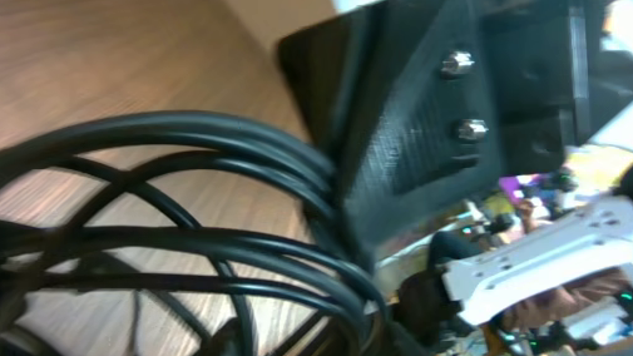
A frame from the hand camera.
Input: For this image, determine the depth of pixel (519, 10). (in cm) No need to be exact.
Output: The camera is 12 cm from pixel (519, 10).
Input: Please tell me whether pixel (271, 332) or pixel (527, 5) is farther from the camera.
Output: Pixel (271, 332) is the farther one.
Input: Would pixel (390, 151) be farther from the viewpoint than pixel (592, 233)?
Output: nope
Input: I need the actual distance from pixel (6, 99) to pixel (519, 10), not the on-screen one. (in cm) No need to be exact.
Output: It's about 37 cm.
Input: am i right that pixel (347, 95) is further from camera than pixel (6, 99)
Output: nope
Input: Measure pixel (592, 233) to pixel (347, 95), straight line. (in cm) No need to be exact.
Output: About 38 cm apart.
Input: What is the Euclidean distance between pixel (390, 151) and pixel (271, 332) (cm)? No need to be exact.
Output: Roughly 38 cm.
